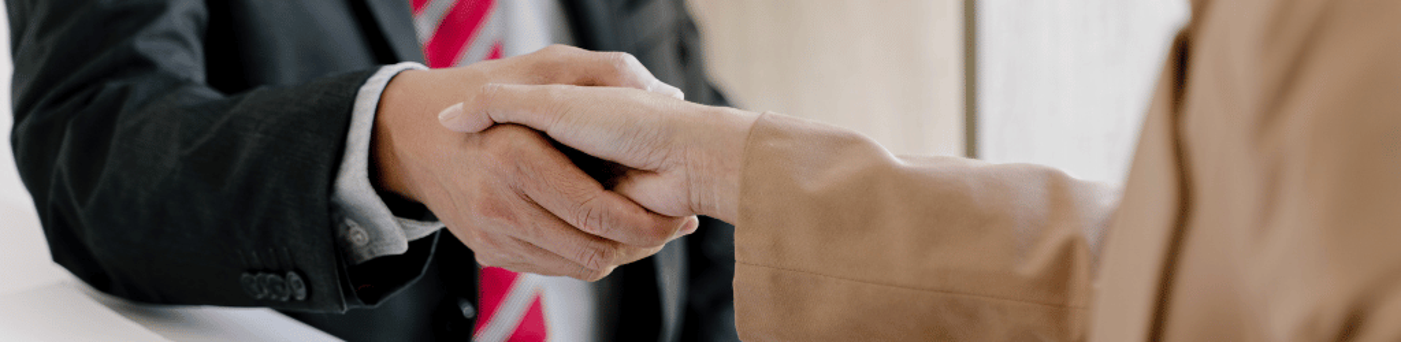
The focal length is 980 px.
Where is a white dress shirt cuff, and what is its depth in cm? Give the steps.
Pixel: (360, 193)
Endpoints: (370, 77), (371, 259)
Apparent size = sqrt((371 - 370)^2 + (259 - 77)^2) = 182 px
Real size: about 9.5 cm
Distance from the camera = focal length * real size / apparent size = 980 * 9.5 / 182 = 51.2 cm
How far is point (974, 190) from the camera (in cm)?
37.0
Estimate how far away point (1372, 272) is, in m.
0.23
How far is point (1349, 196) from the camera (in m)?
0.23
